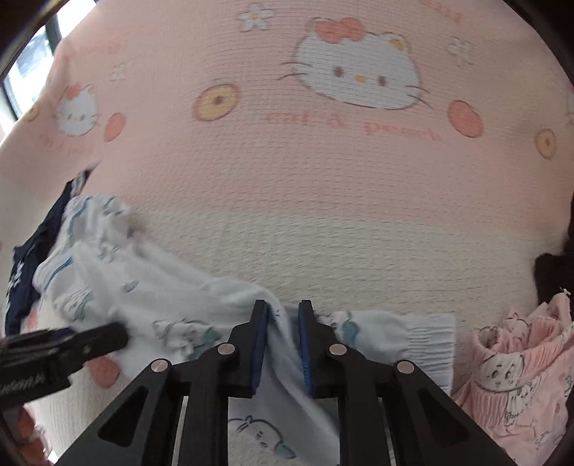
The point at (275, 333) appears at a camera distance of 9.3 centimetres.
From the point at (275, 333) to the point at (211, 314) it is 3.5 centimetres.
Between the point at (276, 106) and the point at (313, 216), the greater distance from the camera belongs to the point at (276, 106).
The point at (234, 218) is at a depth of 16.7 centimetres.
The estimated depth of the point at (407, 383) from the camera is 5.2 centimetres.
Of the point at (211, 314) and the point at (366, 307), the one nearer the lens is the point at (211, 314).
